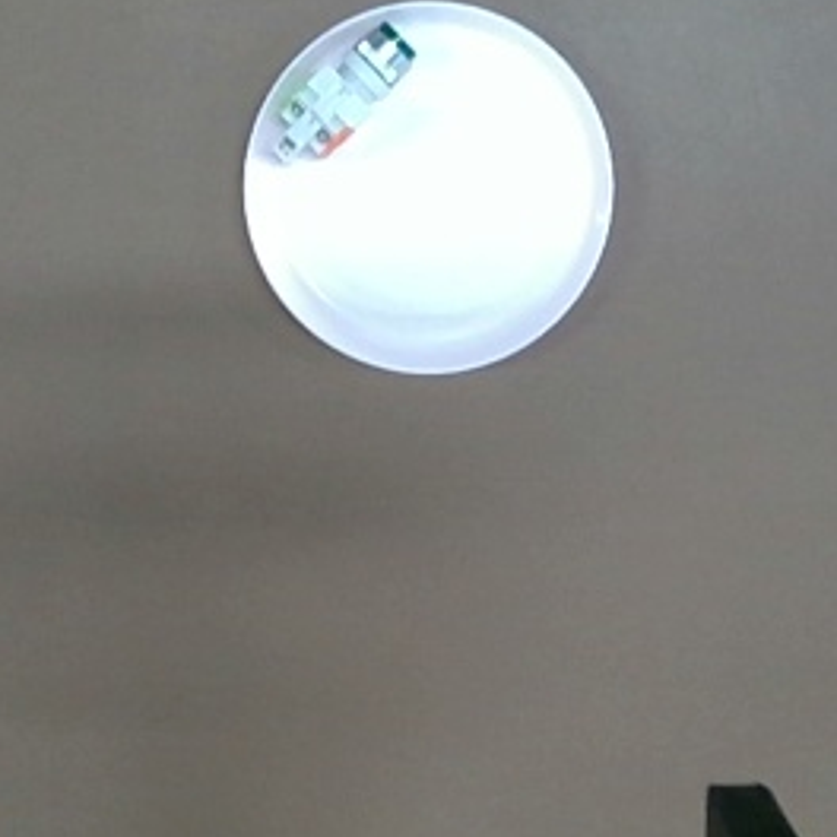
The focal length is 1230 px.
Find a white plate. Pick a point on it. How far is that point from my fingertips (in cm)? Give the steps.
Where the fingertips would meet: pixel (344, 813), depth ≈ 16.4 cm
White plate: pixel (429, 248), depth ≈ 63.2 cm
Ahead = object depth − fingertip depth = 63.2 − 16.4 = 46.8 cm
Right of the fingertips ≈ 1.3 cm
Down from the fingertips ≈ -12.0 cm
Straight-line distance = √(ahead² + right² + down²) = √(46.8² + 1.3² + (-12.0)²) = 48.3 cm
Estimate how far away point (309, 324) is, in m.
0.627
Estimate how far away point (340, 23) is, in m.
0.616
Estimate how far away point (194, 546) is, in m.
0.665
